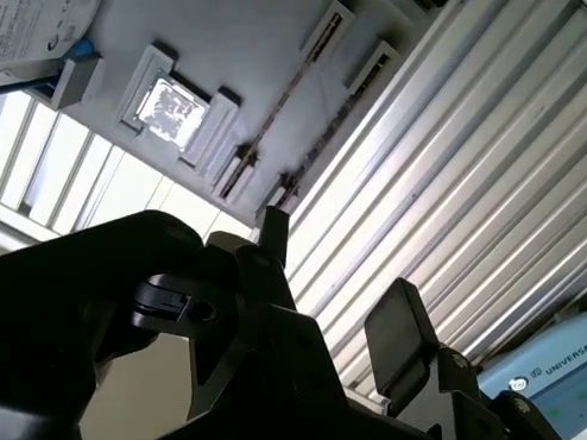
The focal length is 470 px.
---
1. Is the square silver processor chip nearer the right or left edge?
Left
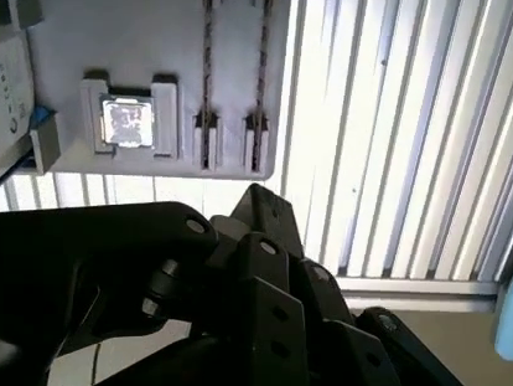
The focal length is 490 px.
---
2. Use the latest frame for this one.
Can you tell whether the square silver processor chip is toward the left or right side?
Left
